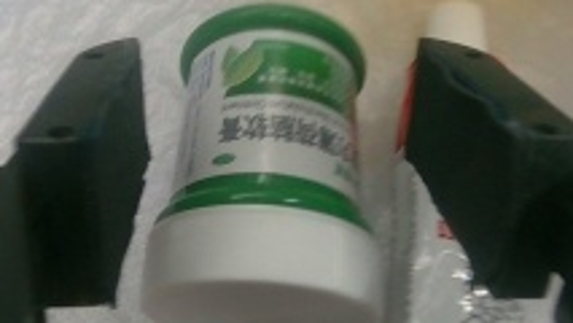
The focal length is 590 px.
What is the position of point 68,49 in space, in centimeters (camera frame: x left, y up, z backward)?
(5.6, 2.8, -14.4)

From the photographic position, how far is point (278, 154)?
0.096 meters

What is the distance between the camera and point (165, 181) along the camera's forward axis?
0.126 m

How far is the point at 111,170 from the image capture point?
0.079 metres

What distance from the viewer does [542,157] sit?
7.7 centimetres

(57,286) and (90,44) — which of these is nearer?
(57,286)

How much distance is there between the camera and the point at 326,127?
103mm

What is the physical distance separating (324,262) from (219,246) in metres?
0.016

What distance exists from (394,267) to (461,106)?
43mm

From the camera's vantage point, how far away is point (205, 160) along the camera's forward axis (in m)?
0.098

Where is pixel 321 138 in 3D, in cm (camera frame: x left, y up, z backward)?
(-0.6, 0.4, -10.1)

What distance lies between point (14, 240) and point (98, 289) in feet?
0.067

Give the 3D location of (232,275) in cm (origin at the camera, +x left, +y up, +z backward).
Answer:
(0.8, -1.7, -8.8)

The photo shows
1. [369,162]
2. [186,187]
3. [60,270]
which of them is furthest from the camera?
[369,162]

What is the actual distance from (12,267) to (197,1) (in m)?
0.111

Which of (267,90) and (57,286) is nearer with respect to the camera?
(57,286)

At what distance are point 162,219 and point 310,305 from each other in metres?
0.028

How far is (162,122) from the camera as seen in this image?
0.136 m

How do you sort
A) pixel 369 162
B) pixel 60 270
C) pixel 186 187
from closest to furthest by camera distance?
pixel 60 270 < pixel 186 187 < pixel 369 162

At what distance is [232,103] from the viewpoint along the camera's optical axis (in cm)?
10.2

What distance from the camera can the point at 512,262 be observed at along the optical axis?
83 mm
